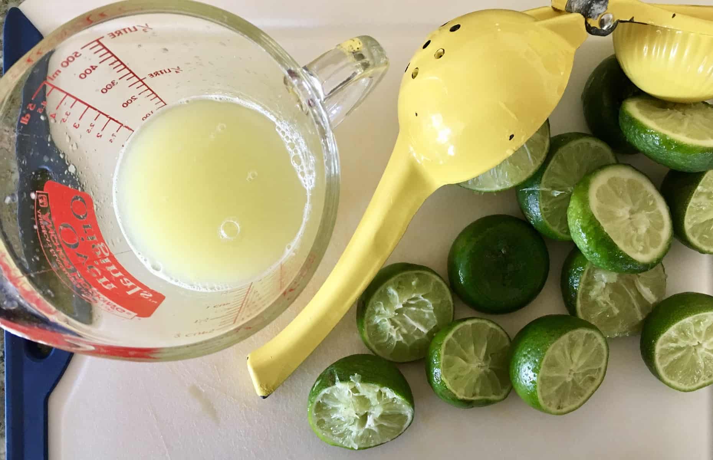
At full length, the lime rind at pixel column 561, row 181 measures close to 5.2 centimeters.
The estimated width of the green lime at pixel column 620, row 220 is 5.2 centimeters.
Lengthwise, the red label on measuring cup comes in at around 6.6 centimeters.
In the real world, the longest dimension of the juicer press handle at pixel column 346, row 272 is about 12.4 centimeters.
